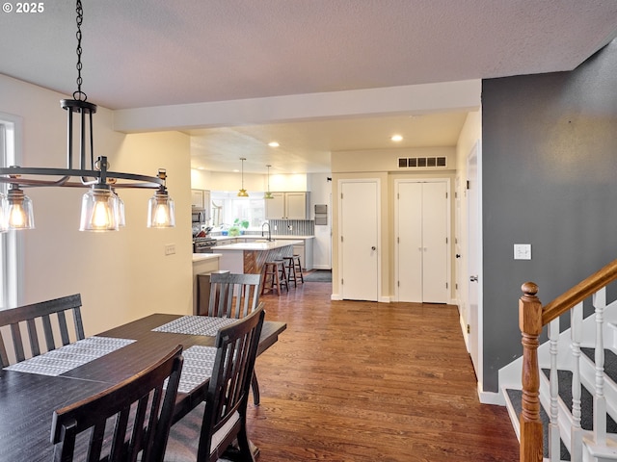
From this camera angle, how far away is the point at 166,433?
121 cm

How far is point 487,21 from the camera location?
1987 millimetres

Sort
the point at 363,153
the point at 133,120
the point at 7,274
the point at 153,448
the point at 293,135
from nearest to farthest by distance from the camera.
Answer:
1. the point at 153,448
2. the point at 7,274
3. the point at 133,120
4. the point at 293,135
5. the point at 363,153

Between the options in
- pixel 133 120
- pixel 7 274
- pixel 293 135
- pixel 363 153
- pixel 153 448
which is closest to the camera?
pixel 153 448

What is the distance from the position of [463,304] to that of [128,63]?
4379 millimetres

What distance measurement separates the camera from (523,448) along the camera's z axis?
178 centimetres

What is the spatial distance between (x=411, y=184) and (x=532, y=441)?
15.8 ft

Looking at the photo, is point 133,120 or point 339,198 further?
point 339,198

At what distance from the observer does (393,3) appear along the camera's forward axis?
181 cm

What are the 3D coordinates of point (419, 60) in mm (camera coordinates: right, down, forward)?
(731, -1123, 2502)

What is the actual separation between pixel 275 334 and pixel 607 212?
244 centimetres

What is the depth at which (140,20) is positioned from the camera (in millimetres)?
1965

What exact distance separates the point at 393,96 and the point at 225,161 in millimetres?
5204

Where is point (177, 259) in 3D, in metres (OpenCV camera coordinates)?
(-1.54, 0.34, 4.49)

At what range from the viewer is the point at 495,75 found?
2781 millimetres

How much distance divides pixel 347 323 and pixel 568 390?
2.95 metres

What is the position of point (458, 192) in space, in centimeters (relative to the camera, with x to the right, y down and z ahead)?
(208, -54, 530)

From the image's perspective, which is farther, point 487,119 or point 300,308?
point 300,308

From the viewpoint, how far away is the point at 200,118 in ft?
11.4

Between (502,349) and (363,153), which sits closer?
(502,349)

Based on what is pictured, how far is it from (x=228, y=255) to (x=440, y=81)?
4.88 m

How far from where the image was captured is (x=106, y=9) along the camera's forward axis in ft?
6.05

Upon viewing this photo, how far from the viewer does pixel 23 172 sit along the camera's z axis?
51.4 inches
